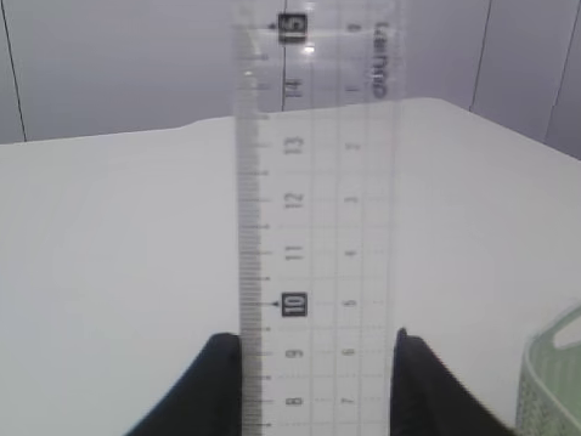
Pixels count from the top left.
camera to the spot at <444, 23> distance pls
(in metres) ~0.996 meters
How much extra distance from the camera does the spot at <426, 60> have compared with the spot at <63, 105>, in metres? ~0.154 meters
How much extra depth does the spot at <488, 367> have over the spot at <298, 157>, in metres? ~0.297 meters
